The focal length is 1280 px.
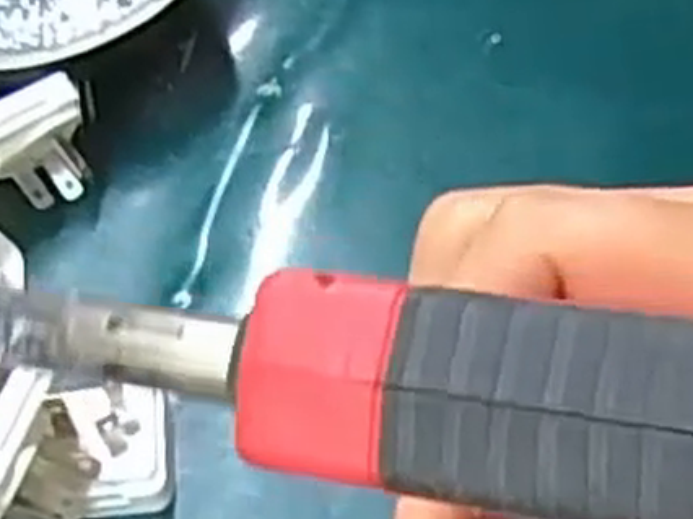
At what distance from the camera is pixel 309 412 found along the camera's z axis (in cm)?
16.6

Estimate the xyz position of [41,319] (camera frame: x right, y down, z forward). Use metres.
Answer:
(-0.046, 0.009, 0.189)

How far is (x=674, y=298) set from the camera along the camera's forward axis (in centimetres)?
20.5

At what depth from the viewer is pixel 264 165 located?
42.6 centimetres

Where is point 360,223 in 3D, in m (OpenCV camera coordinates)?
(0.004, -0.011, 0.405)

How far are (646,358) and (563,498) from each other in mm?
19

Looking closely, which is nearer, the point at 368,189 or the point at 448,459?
the point at 448,459

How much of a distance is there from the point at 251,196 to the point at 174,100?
56mm

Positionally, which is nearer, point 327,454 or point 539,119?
point 327,454

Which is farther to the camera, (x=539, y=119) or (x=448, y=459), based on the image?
(x=539, y=119)

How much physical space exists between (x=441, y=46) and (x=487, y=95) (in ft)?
0.089

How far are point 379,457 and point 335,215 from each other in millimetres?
248

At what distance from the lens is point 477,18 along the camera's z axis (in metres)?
0.470

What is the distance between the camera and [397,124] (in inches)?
17.24

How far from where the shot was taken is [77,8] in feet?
1.512

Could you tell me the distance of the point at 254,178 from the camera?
42.3 cm

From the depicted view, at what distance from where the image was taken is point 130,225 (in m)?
0.413

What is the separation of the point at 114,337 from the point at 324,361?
0.121 feet

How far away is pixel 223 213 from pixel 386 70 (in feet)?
0.279

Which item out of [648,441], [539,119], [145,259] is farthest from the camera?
[539,119]

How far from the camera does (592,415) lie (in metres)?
0.155

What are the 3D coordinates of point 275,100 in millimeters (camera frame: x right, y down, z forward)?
(-24, -55, 440)

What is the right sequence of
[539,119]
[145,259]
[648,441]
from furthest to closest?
[539,119] → [145,259] → [648,441]
